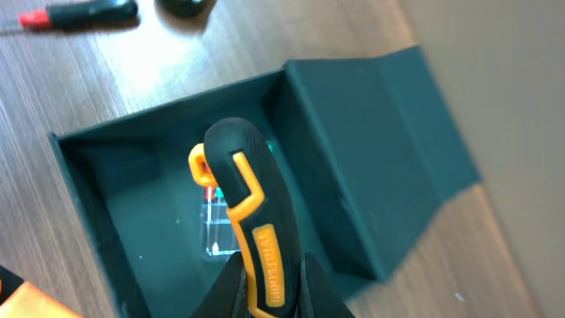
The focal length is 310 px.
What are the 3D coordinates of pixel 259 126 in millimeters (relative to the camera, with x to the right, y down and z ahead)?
(-24, -34, 317)

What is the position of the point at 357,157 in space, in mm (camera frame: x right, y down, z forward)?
(68, -1, 281)

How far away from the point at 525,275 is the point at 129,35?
552 mm

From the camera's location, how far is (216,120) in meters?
0.305

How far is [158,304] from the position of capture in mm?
263

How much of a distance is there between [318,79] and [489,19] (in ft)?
0.721

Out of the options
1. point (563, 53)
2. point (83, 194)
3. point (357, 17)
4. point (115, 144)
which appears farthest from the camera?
point (357, 17)

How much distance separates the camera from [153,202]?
275mm

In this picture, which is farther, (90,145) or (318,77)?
(318,77)

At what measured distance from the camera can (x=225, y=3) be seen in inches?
13.12

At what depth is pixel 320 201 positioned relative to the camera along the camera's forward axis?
28.4cm

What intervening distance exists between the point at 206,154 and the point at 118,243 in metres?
0.226

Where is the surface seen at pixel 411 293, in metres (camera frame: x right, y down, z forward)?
(0.144, 0.151, 0.347)

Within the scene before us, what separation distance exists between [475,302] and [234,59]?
40.1 centimetres

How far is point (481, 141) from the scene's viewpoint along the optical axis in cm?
39.2

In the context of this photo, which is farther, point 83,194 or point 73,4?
point 73,4

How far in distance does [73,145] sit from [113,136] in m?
0.028

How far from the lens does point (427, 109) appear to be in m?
0.399

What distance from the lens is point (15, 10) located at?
26.5cm

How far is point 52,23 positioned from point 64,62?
3.5 cm

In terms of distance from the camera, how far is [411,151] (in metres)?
0.372

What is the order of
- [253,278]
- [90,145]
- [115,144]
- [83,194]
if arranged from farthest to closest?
[115,144], [90,145], [83,194], [253,278]
